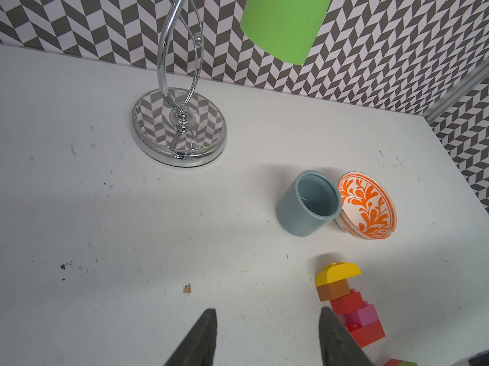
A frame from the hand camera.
Which way should the end effector shift to line up with the orange-patterned bowl seen at (367, 217), left or right?

right

how far r the fingers from the blue-grey cup seen at (308, 196)
No need to be exact. Don't use digits.

two hundred sixty-one millimetres

In gripper-forward terms, how far away is the orange-patterned bowl seen at (367, 217) from the tips? No need to be exact. Don't use digits.

two hundred fifty-eight millimetres

